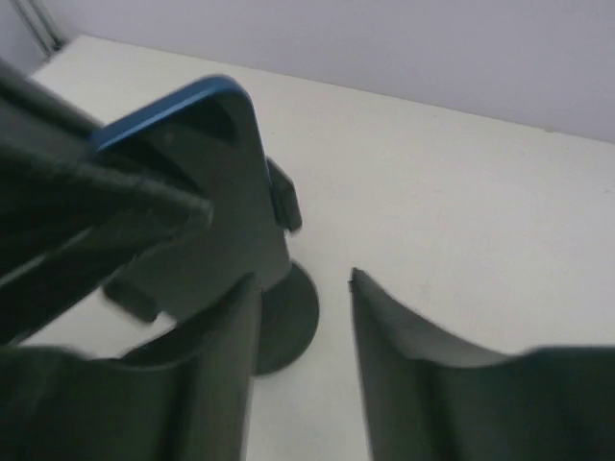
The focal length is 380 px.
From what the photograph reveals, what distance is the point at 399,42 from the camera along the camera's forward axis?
1.418 ft

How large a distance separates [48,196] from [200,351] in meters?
0.055

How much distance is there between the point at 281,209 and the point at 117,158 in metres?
0.095

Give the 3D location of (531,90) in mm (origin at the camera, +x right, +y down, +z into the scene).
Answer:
(256, -166, 426)

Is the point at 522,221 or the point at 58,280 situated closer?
the point at 58,280

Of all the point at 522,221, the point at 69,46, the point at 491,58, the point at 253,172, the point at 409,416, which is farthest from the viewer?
the point at 69,46

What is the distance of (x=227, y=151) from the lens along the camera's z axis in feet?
0.432

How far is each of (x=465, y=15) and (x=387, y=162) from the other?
168 mm

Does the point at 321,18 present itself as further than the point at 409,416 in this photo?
Yes

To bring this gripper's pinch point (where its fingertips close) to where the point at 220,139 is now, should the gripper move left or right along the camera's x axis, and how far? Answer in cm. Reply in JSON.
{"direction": "left", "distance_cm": 2.8}

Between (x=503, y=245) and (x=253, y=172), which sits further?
(x=503, y=245)

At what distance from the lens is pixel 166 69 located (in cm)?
53.2

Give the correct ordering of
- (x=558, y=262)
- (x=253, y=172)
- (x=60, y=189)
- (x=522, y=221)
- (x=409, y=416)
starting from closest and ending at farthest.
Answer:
(x=409, y=416)
(x=60, y=189)
(x=253, y=172)
(x=558, y=262)
(x=522, y=221)

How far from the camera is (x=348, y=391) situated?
296 millimetres

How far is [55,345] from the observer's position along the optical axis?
1.050 ft

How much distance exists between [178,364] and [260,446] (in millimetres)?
252

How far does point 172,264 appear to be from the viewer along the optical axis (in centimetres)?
16.1

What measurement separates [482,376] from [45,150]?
3.59 inches

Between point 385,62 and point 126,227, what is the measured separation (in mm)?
429

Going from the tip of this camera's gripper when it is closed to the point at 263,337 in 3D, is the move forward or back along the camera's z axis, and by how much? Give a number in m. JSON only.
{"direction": "forward", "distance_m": 0.153}

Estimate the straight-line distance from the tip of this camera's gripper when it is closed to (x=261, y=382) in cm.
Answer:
18.6

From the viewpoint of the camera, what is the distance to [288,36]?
0.472 meters

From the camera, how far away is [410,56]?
17.33 inches

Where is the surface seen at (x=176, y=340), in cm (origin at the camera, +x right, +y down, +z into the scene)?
(-3.0, 2.3, 8.4)

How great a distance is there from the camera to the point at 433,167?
16.65 inches

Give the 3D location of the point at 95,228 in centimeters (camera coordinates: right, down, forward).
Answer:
(-6.1, -0.2, 10.6)

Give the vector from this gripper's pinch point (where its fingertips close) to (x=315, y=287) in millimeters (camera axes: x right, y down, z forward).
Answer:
(8, 30, 196)
